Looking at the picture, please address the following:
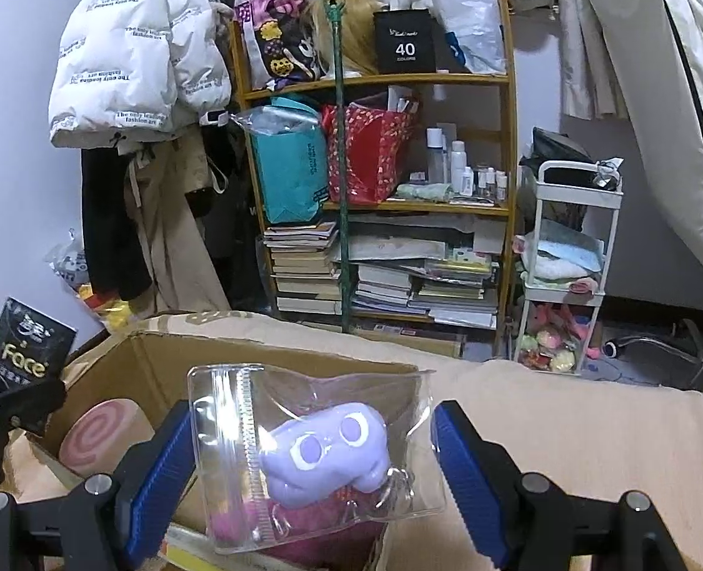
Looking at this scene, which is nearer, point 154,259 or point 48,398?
point 48,398

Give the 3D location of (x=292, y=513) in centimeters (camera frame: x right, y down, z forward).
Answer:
(-1.7, 7.1, 10.5)

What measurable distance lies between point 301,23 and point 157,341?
92.2 cm

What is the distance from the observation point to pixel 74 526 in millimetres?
49

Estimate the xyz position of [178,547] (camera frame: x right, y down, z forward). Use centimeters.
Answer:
(-9.4, 14.7, 16.3)

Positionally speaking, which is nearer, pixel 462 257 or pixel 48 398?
pixel 48 398

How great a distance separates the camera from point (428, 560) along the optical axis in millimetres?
217

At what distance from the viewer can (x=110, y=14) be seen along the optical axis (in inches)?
22.46

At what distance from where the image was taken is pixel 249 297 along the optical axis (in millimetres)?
1214

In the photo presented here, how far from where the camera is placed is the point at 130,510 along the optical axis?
6.0 centimetres

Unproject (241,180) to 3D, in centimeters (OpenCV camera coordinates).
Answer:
(-33.8, -33.0, 114.1)

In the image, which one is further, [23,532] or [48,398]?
[48,398]

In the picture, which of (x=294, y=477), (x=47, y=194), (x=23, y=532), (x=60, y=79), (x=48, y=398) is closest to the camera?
(x=23, y=532)

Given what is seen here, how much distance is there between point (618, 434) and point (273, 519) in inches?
13.84

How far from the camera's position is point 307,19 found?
849mm

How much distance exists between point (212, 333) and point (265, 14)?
30.89 inches

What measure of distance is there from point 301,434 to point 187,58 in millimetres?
938

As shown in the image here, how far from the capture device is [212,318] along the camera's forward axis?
0.551 metres

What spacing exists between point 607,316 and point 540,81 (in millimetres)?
806

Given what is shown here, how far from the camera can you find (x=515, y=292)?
38.57 inches

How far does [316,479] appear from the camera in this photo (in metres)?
0.104

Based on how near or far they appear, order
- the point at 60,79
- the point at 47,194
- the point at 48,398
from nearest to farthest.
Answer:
the point at 48,398, the point at 60,79, the point at 47,194

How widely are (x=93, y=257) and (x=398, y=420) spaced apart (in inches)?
42.90
